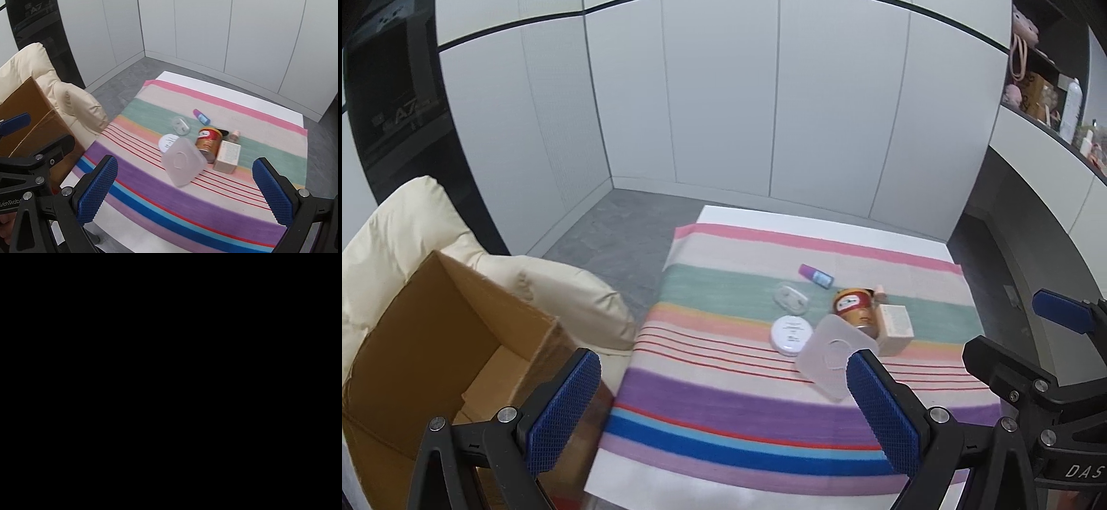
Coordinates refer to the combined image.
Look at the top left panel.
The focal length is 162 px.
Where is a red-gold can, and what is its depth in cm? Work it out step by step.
Location: (208, 141)
Opposite edges: (196, 140), (219, 147)
Size in pixels = sqrt((219 - 196)^2 + (147 - 140)^2) = 24 px
Physical size ≈ 5.1 cm
Distance = focal length * physical size / size in pixels = 162 * 5.1 / 24 = 34.4 cm
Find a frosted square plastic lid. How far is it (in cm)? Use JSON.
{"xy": [183, 162], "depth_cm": 30.8}
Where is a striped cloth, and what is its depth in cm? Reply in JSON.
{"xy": [210, 208], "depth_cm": 28.1}
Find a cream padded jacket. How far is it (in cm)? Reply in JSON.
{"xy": [78, 103], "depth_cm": 43.3}
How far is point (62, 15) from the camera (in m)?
0.730
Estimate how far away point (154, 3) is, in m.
1.164
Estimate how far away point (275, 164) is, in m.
0.339
